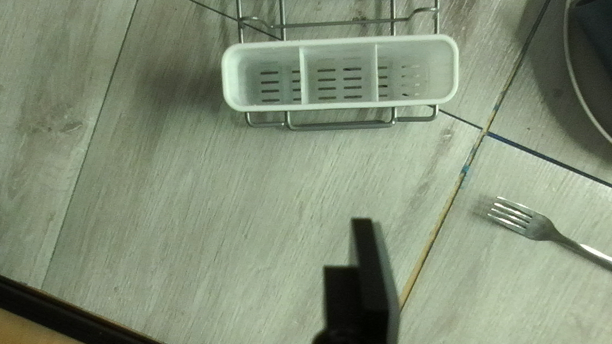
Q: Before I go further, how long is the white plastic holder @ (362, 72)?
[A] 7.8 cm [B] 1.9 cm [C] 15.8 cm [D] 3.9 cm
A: C
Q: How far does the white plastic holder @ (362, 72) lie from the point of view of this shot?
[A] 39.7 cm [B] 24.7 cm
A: A
